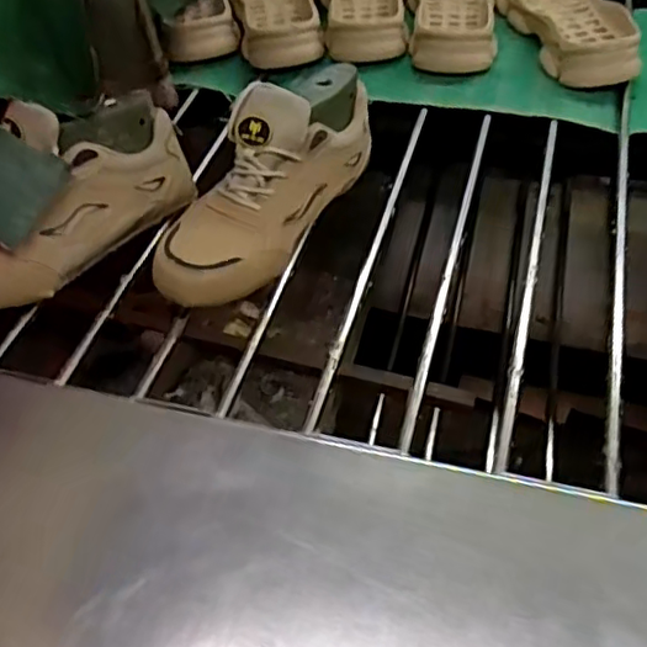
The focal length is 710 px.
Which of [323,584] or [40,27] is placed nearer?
[323,584]

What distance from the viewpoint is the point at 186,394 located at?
33.49 inches

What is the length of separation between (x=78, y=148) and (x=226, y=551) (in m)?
0.371

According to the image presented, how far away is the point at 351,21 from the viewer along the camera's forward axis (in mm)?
881

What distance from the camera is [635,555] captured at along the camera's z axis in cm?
41.7

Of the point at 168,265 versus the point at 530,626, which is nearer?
the point at 530,626

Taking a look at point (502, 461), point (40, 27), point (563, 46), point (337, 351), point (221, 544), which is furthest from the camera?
point (563, 46)

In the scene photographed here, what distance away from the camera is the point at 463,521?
438 millimetres

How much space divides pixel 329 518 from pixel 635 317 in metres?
0.701

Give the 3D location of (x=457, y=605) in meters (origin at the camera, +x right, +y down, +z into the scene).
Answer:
(0.075, 0.158, 0.405)

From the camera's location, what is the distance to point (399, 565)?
0.422 metres

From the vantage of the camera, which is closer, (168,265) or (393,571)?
(393,571)

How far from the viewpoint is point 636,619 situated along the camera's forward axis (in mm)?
394

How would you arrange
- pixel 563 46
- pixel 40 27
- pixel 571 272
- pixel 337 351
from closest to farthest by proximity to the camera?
pixel 337 351 → pixel 40 27 → pixel 563 46 → pixel 571 272

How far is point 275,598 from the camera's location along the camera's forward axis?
41.7 cm

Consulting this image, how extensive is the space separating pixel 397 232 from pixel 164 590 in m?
0.770

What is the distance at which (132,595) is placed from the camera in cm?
43.1

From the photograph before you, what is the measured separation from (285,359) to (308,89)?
353 millimetres

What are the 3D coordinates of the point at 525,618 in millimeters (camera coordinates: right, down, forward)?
(112, 163, 399)

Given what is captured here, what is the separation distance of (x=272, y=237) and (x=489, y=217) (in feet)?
1.915

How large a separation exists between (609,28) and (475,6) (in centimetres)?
16.8

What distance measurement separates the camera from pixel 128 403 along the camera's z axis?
1.785 feet

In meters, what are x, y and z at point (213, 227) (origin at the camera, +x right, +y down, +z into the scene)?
(-0.092, -0.081, 0.595)
